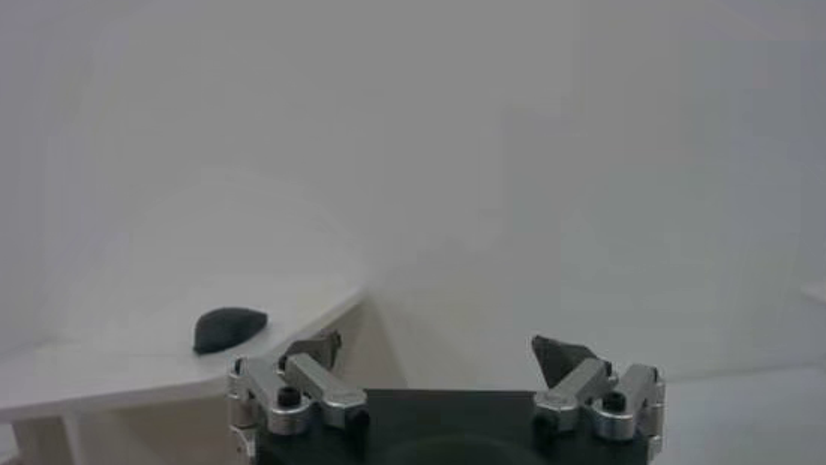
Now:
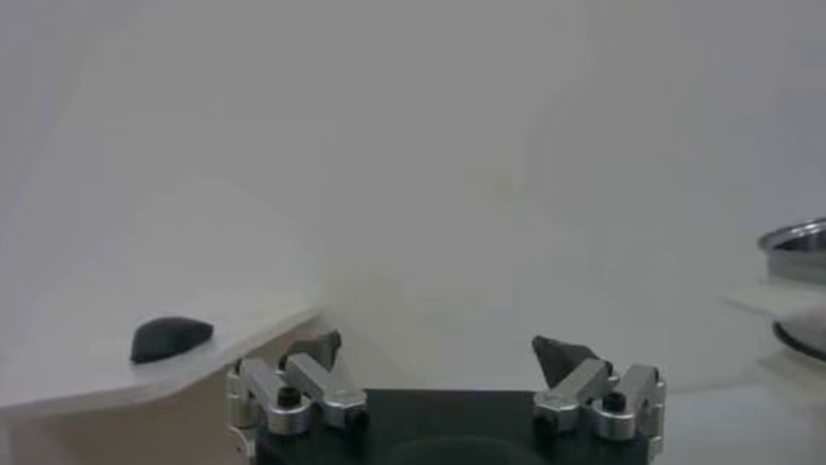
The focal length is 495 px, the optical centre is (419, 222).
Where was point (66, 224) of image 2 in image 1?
[117, 214]
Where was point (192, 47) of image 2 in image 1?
[230, 35]
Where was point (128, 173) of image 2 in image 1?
[173, 163]
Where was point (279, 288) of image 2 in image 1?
[325, 274]
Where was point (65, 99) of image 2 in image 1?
[108, 92]
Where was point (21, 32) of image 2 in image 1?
[63, 26]
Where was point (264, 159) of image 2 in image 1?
[306, 147]
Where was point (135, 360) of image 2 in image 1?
[198, 351]
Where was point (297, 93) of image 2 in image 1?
[337, 79]
